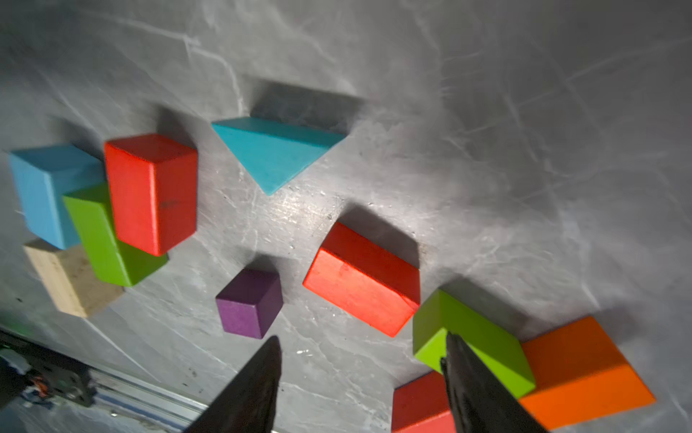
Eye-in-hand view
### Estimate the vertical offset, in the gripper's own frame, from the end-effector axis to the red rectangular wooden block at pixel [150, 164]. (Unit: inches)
2.0 inches up

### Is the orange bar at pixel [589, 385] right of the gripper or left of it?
Right

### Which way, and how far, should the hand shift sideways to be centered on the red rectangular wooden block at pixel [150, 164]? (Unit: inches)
4.3 inches to the left

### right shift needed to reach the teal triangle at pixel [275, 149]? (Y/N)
N

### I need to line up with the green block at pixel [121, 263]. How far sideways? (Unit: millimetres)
159 millimetres to the left

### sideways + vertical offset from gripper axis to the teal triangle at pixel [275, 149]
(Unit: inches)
1.4 inches to the left, 2.5 inches up

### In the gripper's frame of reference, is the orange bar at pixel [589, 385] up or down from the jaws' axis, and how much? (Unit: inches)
1.7 inches down

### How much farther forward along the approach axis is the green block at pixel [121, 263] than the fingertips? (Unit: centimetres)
About 6.9 centimetres

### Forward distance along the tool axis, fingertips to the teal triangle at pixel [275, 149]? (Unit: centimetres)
About 4.7 centimetres

